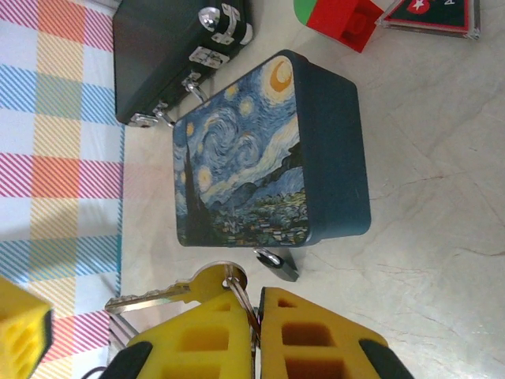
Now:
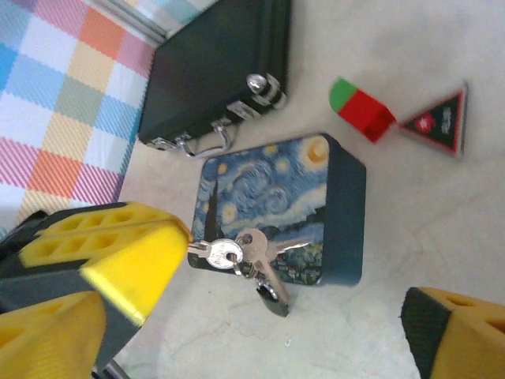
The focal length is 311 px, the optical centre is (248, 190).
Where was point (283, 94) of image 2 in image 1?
[249, 25]
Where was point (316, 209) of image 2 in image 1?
[290, 149]
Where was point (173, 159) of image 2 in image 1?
[161, 133]
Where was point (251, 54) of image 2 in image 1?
out of view
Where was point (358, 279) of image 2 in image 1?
[368, 224]
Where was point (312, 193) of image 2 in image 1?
[283, 130]
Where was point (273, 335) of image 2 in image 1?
hidden
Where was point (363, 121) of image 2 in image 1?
[338, 24]
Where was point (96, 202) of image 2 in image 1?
[104, 195]
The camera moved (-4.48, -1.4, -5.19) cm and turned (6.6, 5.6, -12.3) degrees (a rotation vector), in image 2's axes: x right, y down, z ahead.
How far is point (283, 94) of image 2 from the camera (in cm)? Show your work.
In image 1: (249, 25)
Lens distortion: small
With the camera's turn undone = (249, 25) rotated by (-6.6, -5.6, 12.3) degrees = (249, 69)
Disparity in x = 249 - 283 = -34 px
Pixels from centre = 249 - 248 = 1 px
Depth = (focal length * move right - pixels from centre * move ahead) / disparity = (311 * (-4.48) - 1 * (-5.19)) / (-34) = (-1393.28 - (-5.19)) / (-34) = -1388.09 / (-34) = 40.8 cm
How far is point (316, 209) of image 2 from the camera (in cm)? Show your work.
In image 1: (290, 149)
Lens distortion: small
With the camera's turn undone = (290, 149) rotated by (-6.6, -5.6, 12.3) degrees = (263, 192)
Disparity in x = 263 - 316 = -53 px
Pixels from centre = 263 - 248 = 15 px
Depth = (focal length * move right - pixels from centre * move ahead) / disparity = (311 * (-4.48) - 15 * (-5.19)) / (-53) = (-1393.28 - (-77.85)) / (-53) = -1315.43 / (-53) = 24.8 cm
